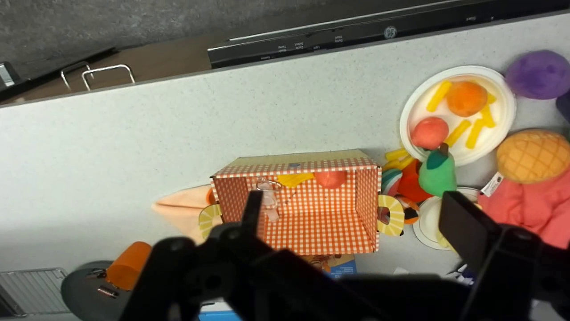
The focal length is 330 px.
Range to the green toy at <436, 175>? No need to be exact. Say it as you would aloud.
Five hundred twenty millimetres
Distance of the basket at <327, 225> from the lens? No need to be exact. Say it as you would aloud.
Six hundred twenty-four millimetres
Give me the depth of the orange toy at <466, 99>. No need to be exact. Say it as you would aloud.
Four hundred eighty-four millimetres
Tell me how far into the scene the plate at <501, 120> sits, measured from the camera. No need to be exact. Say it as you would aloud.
Five hundred thirty-two millimetres
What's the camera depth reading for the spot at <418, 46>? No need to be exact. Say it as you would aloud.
Four hundred ninety-four millimetres
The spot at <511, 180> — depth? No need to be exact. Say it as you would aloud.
Five hundred thirty-five millimetres
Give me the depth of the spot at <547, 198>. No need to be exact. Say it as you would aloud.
Five hundred thirty millimetres
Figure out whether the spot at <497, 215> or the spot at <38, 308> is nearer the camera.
The spot at <497, 215>
